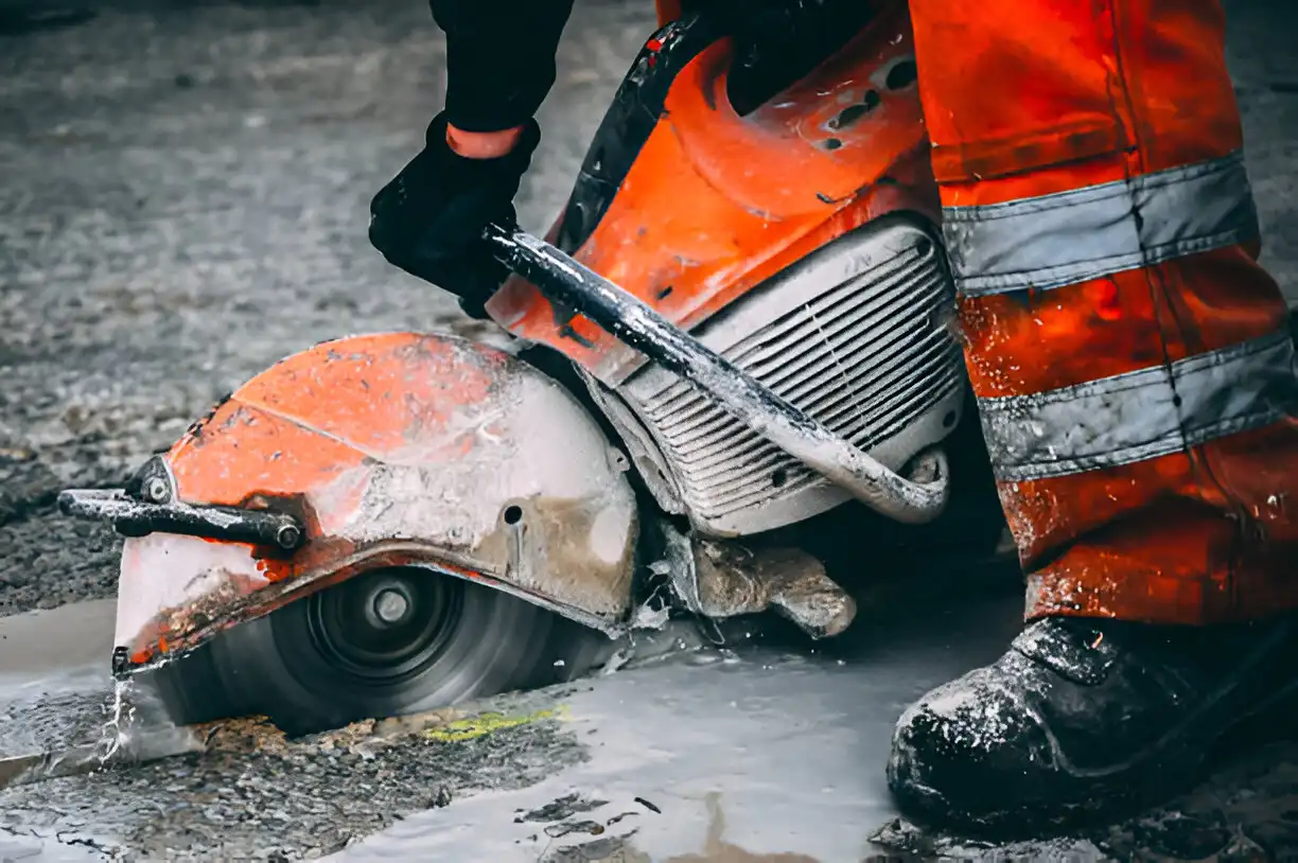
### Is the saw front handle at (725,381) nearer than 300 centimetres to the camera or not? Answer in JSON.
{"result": true}

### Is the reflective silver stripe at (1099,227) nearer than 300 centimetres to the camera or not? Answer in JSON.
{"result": true}

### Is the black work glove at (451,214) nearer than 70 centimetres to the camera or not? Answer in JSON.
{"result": false}

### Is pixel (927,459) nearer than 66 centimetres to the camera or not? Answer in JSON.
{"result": false}

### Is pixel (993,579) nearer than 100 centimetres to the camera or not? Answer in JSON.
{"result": false}

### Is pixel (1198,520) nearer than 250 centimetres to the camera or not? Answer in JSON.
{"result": true}

